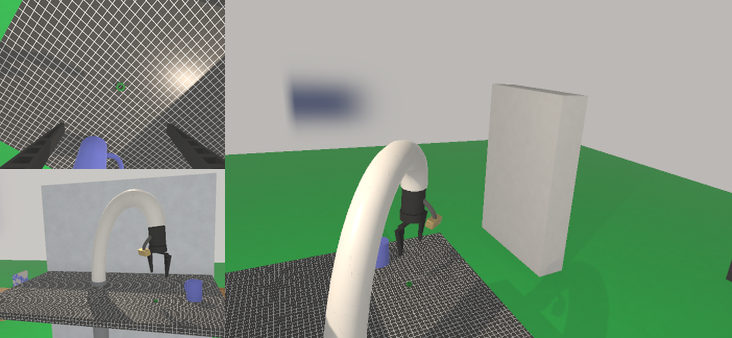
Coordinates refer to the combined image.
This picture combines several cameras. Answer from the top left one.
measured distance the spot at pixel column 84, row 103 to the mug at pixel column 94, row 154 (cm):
10.3
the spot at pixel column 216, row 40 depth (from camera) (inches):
7.9
